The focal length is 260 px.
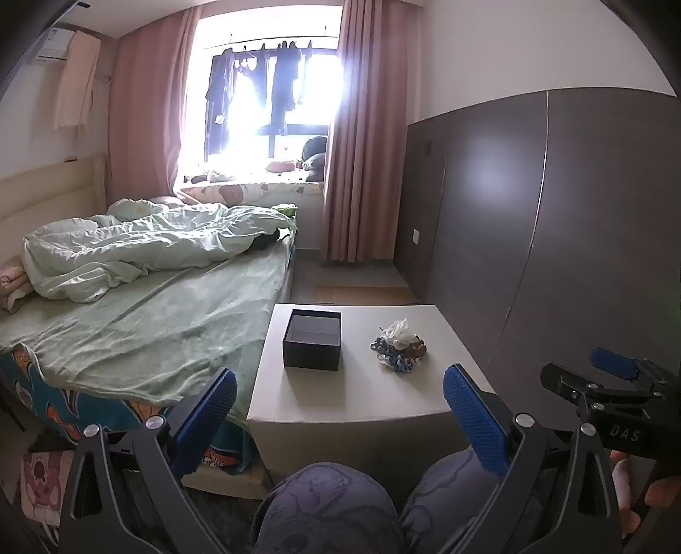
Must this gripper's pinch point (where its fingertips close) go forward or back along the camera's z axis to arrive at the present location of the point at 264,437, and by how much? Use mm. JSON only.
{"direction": "forward", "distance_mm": 235}

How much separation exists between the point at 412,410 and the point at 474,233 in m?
0.912

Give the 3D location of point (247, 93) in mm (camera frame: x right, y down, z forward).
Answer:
(-924, -1973, 1934)

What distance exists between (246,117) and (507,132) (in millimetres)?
2633

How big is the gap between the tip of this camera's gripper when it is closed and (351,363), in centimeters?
37.5

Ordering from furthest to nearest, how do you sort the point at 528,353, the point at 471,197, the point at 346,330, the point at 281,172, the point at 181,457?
the point at 281,172
the point at 471,197
the point at 528,353
the point at 346,330
the point at 181,457

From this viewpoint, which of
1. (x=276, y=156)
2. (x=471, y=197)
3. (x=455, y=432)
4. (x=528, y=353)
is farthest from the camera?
(x=276, y=156)

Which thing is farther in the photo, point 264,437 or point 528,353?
point 528,353

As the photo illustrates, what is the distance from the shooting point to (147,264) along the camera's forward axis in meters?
0.784

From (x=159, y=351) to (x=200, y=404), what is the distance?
0.500m

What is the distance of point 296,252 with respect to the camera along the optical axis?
2121 mm

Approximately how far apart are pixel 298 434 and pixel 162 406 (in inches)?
9.39

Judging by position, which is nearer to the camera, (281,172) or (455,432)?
(455,432)

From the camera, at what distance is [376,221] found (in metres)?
1.956

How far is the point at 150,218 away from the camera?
42.83 inches

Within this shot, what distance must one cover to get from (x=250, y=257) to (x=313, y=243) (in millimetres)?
1187

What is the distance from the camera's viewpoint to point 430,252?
4.833 feet

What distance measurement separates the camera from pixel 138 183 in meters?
1.565

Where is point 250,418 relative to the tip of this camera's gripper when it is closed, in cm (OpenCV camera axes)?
(-13.7, 15.7, 21.9)

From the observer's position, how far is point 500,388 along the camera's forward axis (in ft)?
2.622

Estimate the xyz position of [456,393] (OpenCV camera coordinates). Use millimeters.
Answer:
(52, 45, 102)

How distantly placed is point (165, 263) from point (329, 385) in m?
0.767

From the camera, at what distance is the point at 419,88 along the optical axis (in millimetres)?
1465

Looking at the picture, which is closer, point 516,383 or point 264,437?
point 264,437

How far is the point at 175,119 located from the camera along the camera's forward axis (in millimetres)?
1385

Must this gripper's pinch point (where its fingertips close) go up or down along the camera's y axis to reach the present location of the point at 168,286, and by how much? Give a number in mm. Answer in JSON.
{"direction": "up", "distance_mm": 54}

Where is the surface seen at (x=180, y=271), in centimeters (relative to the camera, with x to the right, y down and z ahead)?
(-57.0, -7.3, 80.7)
